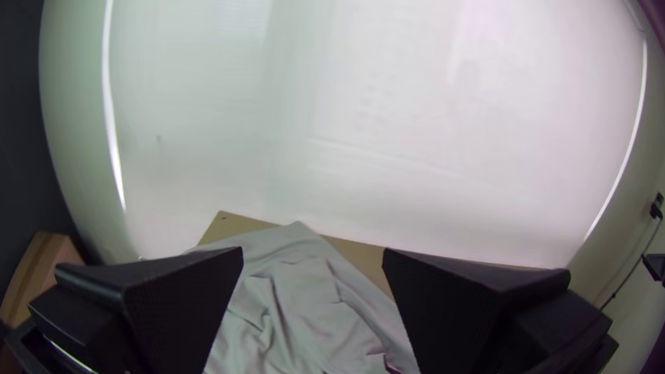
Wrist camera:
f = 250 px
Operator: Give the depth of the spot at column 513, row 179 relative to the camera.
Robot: 0.553 meters.
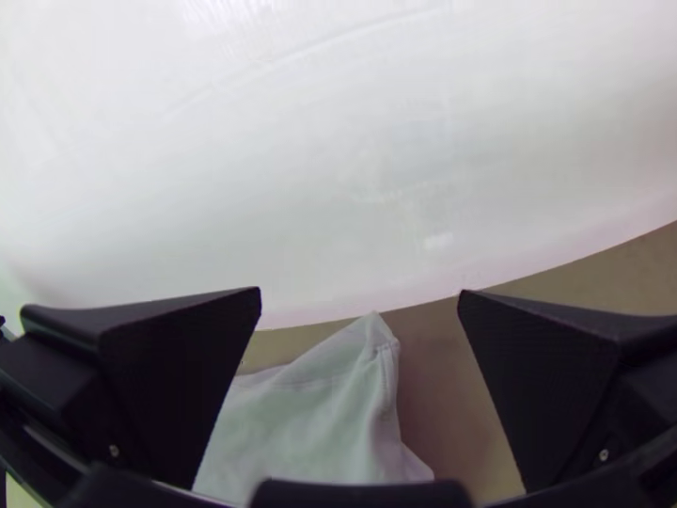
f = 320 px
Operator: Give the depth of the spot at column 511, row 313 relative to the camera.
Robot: 0.074 meters.
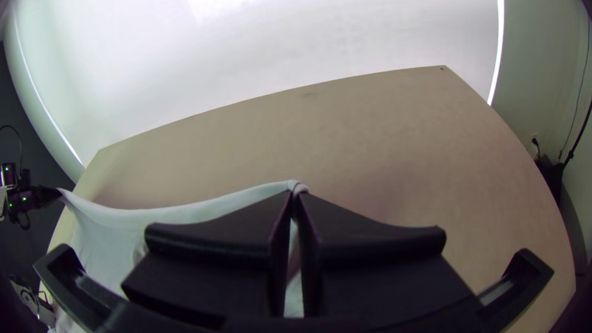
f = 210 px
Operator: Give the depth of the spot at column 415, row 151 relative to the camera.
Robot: 0.228 meters.
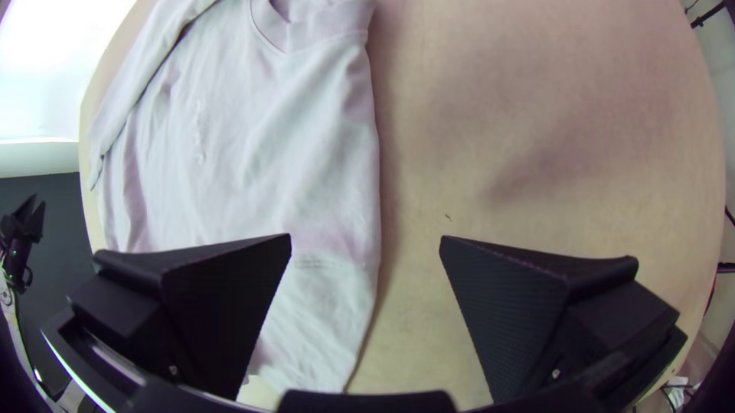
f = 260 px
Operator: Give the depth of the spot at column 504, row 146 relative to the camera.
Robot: 0.123 meters.
